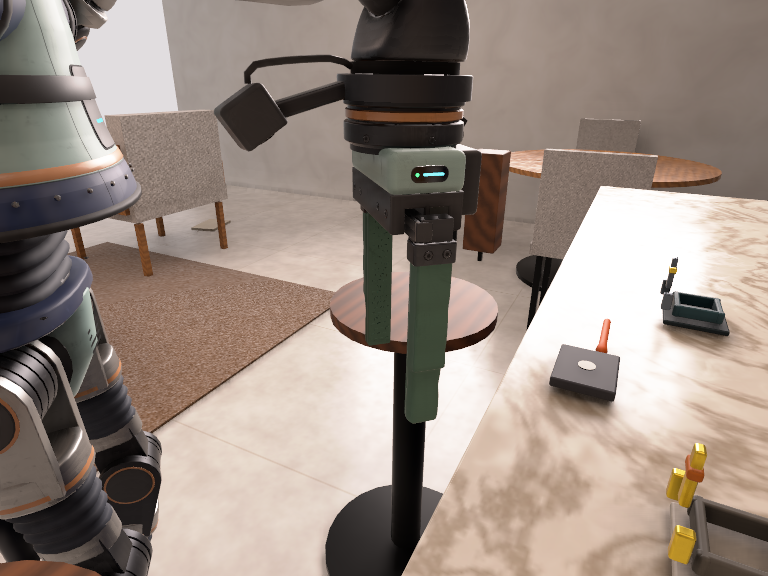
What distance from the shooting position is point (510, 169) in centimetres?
278.9

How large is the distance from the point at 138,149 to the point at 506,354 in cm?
240.6

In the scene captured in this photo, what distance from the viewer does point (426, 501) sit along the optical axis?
1479mm

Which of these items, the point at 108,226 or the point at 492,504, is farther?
the point at 108,226

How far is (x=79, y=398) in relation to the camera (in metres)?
0.848

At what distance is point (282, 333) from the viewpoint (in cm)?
246.9

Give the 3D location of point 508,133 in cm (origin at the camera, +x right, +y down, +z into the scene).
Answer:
(109.4, -135.8, 428.8)

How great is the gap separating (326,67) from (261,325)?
3325 millimetres

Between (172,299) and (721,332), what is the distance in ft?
9.200

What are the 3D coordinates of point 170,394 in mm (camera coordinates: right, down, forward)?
(-868, 433, 1985)

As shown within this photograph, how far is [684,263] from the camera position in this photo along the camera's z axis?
76.4cm

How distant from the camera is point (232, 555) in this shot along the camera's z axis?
1.331 meters

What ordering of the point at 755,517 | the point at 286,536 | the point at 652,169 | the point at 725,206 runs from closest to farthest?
the point at 755,517 → the point at 725,206 → the point at 286,536 → the point at 652,169

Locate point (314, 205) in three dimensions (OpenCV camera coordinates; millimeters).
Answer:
(-719, -854, 5051)

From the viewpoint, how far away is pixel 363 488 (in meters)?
1.553

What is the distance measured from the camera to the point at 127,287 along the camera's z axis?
9.835 feet

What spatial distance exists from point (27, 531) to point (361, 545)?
34.60 inches

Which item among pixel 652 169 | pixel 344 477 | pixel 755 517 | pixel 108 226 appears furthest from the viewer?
pixel 108 226

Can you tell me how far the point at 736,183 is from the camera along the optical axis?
12.035 feet

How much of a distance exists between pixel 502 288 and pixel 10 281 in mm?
2738

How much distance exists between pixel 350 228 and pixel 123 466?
345.7cm

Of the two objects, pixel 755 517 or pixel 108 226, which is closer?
pixel 755 517
